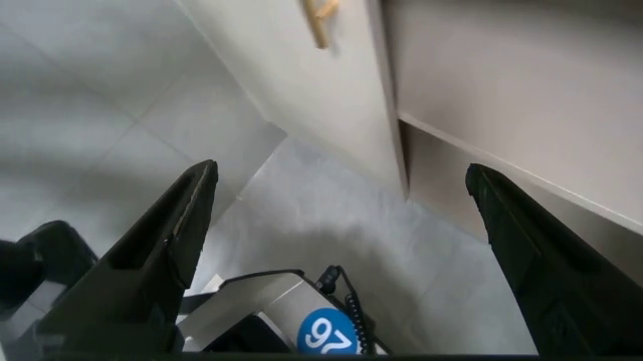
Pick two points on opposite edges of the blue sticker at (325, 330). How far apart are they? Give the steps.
Actual span ≈ 9.1 cm
Opposite edges: (300, 330), (355, 331)
Span in pixels = sqrt((355 - 300)^2 + (331 - 330)^2) = 55 px
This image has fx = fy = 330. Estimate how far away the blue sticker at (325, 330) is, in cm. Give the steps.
Depth = focal length * actual span / span in pixels = 330 * 9.1 / 55 = 54.6 cm
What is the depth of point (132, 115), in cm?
63.5
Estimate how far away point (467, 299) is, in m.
0.675
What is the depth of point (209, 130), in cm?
77.7
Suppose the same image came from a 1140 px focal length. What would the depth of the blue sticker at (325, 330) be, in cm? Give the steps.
Depth = focal length * actual span / span in pixels = 1140 * 9.1 / 55 = 188.6 cm
